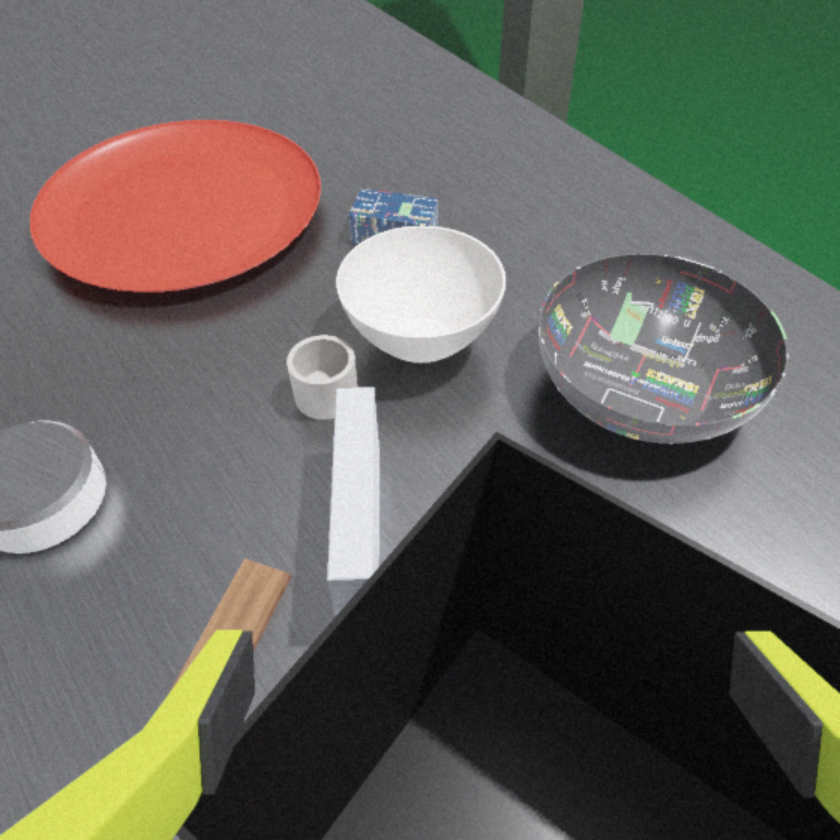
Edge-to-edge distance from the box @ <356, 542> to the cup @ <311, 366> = 31 millimeters
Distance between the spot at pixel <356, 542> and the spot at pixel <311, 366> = 192 millimeters
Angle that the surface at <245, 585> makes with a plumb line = 90°
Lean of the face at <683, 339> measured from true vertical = 56°
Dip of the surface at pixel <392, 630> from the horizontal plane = 90°
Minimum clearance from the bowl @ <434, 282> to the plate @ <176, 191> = 95 millimeters
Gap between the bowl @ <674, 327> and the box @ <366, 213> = 138 millimeters
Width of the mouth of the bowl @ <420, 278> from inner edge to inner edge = 118 millimeters
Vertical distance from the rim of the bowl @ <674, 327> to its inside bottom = 52 millimeters
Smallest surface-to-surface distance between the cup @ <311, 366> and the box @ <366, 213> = 150 millimeters
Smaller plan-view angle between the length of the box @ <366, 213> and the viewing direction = 77°
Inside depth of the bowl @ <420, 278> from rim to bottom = 61 millimeters
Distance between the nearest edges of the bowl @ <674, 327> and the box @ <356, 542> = 120 millimeters
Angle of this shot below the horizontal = 51°
